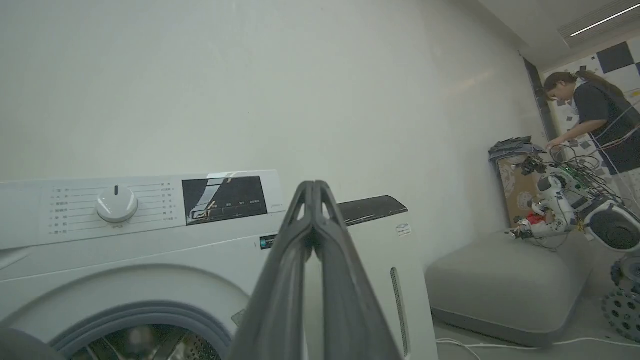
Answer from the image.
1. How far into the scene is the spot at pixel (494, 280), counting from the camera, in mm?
1056 mm.
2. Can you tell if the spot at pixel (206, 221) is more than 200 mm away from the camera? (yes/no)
Yes.
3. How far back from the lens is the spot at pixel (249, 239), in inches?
19.0 in.
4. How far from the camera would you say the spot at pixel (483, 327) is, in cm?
108.2 cm.
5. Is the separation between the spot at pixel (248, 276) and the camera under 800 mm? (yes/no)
Yes.
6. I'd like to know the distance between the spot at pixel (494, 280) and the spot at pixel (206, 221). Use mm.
1224 mm.
